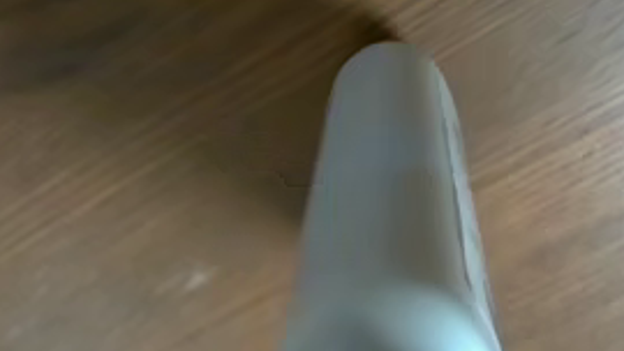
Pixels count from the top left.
From the camera's point of view, is pixel column 516, row 257 or pixel column 377, row 5 farther away? Pixel column 516, row 257
distance camera pixel column 28, row 259
(in inches) Around 7.7 inches
Please verify whether the lens is less than 10 inches from pixel column 174, row 33. True or false? True
How far away from the viewer does pixel column 421, row 3 sit? (in inches) Around 6.4 inches
What's the camera's distance to pixel column 42, row 269? (in inches) Around 7.7 inches
Need depth of pixel column 151, row 47 from the camera. (in inches) Around 6.6 inches
